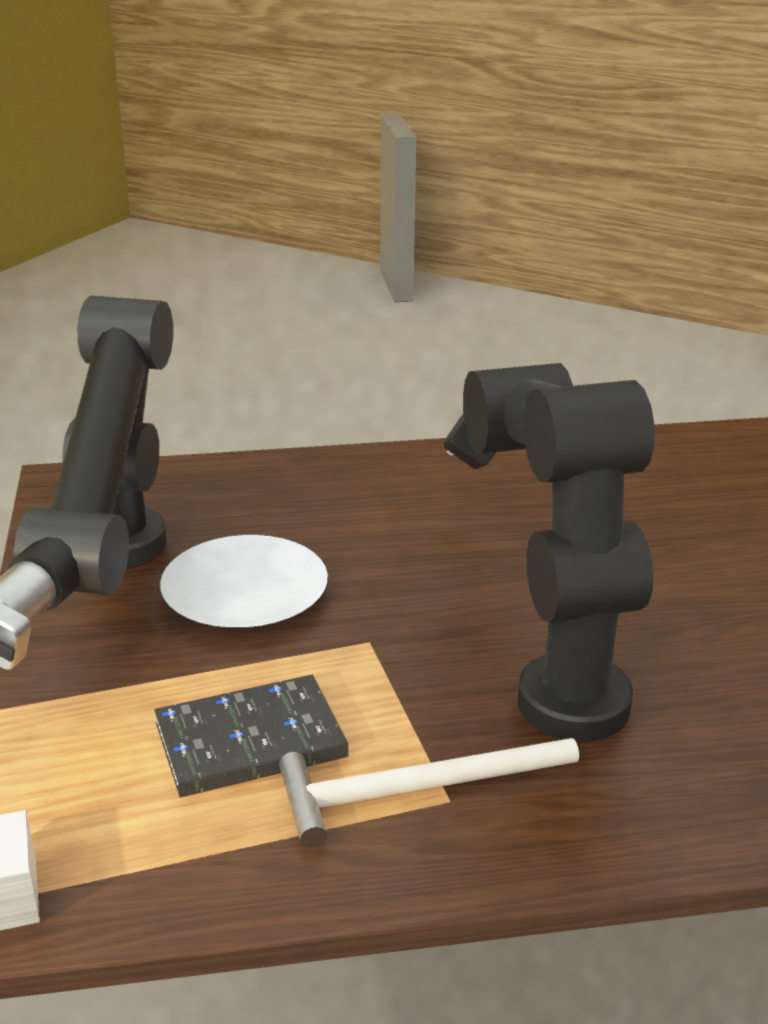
Operator: Tell me how far it is between the book at pixel (x=247, y=734) and the hammer at pixel (x=406, y=780). A rough figure will do.
Robot: 0.2 metres
Operator: Estimate the camera's range to the hammer at pixel (x=406, y=780). A rough figure will do.
Robot: 1.3 metres
Operator: How much farther than the plate at pixel (x=243, y=581) is the point at (x=507, y=47) from the camera? A rough figure will do.
Robot: 2.5 metres
Operator: Estimate depth: the book at pixel (x=247, y=734). A rough figure will do.
Robot: 1.3 metres
Operator: camera to the point at (x=63, y=414) longer than camera to the point at (x=59, y=729)?
Robot: yep
Operator: How far into the scene is the point at (x=335, y=346), counting from the camera? A rough figure will do.
Robot: 4.0 metres
Operator: In this picture, how far from the camera is the point at (x=529, y=335)? A rough figure will do.
Robot: 4.1 metres
